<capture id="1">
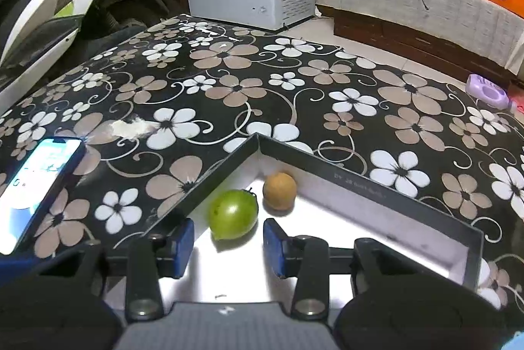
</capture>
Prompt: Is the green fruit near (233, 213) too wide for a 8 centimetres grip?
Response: No

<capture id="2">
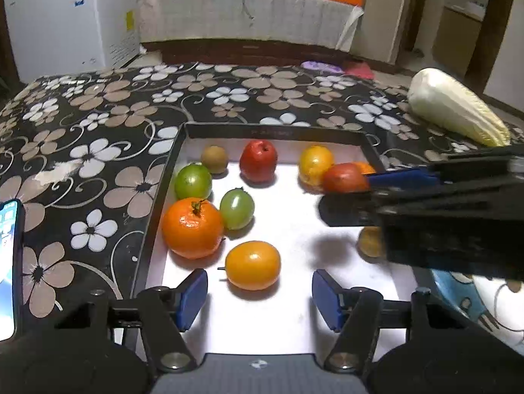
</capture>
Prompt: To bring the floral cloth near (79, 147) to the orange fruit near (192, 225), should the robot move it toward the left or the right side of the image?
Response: Right

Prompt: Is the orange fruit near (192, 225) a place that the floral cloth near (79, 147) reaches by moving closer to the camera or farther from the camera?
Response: Closer

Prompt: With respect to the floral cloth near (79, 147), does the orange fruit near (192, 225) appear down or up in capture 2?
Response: Down

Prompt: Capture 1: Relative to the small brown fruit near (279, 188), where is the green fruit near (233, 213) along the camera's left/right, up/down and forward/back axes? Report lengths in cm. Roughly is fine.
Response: Left: 3 centimetres, down: 1 centimetre, back: 2 centimetres

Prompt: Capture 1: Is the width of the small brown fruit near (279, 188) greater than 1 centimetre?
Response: Yes

